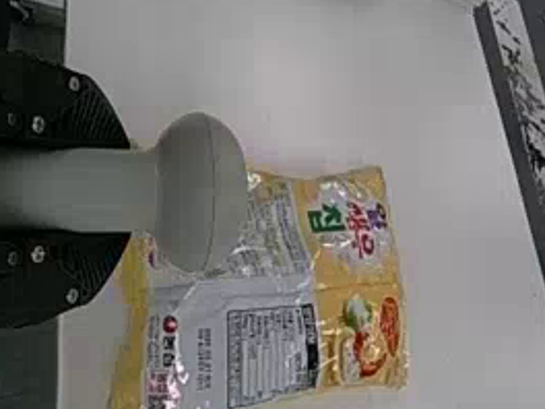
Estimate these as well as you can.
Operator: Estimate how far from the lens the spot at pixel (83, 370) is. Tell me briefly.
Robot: In camera coordinates, the spot at pixel (83, 370) has a depth of 276 mm.
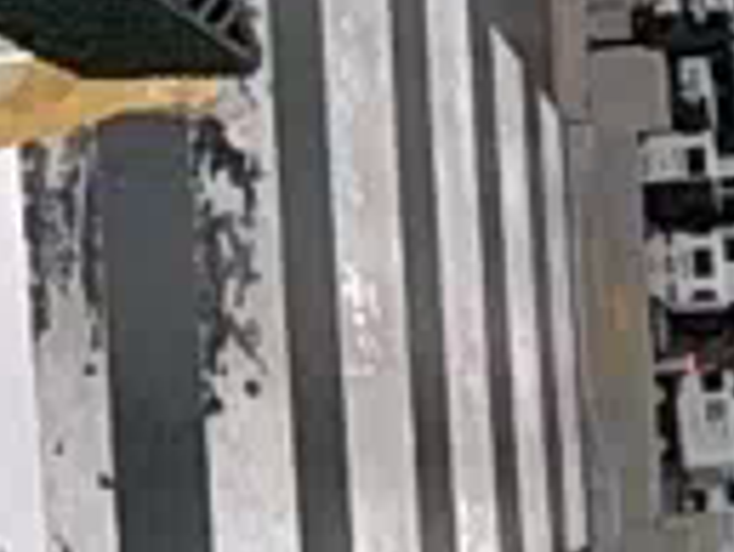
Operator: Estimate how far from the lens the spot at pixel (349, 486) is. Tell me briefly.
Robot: In camera coordinates, the spot at pixel (349, 486) has a depth of 3169 mm.
